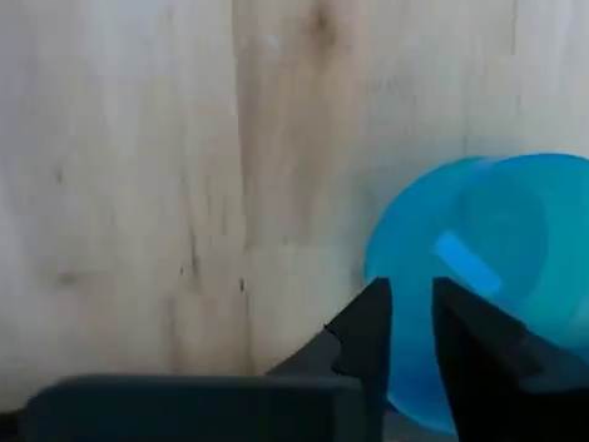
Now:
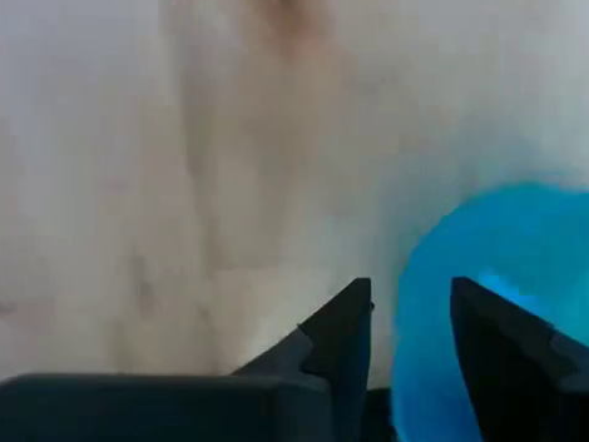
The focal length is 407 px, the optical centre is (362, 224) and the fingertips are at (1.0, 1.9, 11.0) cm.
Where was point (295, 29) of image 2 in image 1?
[326, 46]
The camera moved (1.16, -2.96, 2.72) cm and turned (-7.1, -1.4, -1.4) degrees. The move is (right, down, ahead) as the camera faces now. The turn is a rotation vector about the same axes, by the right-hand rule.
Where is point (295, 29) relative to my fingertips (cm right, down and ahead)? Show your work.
Same point in image 1: (326, 46)
Lens distortion: small
Corrected for the turn = (326, 46) rotated by (7.1, 1.4, 1.4) degrees = (339, -18)
Shift in y = -18 − 29 = -47 px
Pixels from centre = -18 − 224 = -242 px
Depth = (focal length × move down − pixels from centre × move ahead) ÷ shift = (407 × (-2.96) − (-242) × 2.72) ÷ (-47) = (-1204.72 − (-658.24)) ÷ (-47) = -546.48 ÷ (-47) = 11.6 cm
Right of the camera = (x − centre x) × depth ÷ focal length = (295 − 362) × 11.6 ÷ 407 = -1.9 cm
Down from the camera = (y − centre y) × depth ÷ focal length = (29 − 224) × 11.6 ÷ 407 = -5.6 cm
Offset = (right, down, depth) − fingertips = (-1.9, -5.6, 11.6) − (1.0, 1.9, 11.0) = (-2.9, -7.5, 0.6) cm
Would the fingertips close on that exact spot? no
